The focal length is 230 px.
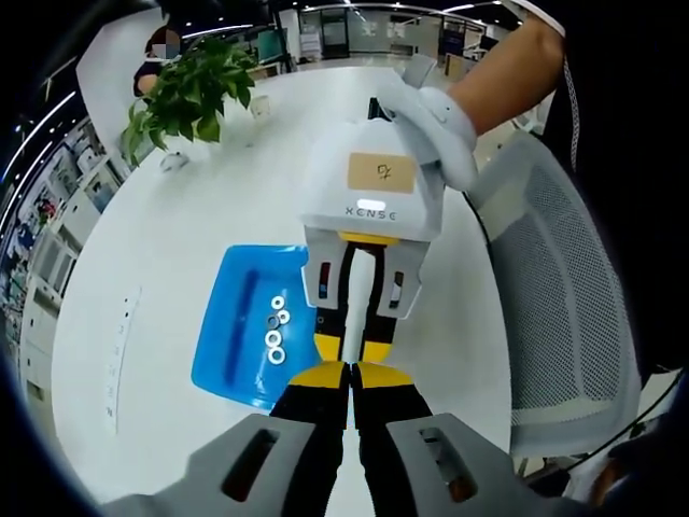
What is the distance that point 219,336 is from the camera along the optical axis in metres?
0.214

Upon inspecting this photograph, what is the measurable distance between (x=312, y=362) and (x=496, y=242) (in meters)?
0.335

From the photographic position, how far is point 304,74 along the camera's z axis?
1.051 m

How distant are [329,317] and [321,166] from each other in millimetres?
114

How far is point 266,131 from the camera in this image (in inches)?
21.10

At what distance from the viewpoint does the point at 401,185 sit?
0.081 m

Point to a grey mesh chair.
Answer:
[571,292]

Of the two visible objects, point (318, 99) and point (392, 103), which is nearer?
point (392, 103)

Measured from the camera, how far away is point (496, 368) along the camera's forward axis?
201mm

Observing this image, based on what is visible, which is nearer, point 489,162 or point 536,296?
point 536,296

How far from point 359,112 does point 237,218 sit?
1.555ft

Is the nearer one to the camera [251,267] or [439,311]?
[439,311]

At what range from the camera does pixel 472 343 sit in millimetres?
222

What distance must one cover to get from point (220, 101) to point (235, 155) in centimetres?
15.2

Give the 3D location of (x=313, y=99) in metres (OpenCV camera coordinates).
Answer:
(-0.132, -0.584, 0.677)

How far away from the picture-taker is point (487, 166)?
31.6 centimetres

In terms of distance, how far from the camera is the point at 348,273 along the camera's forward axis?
17.1cm

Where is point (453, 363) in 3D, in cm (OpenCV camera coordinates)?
(11.3, 11.4, 21.3)
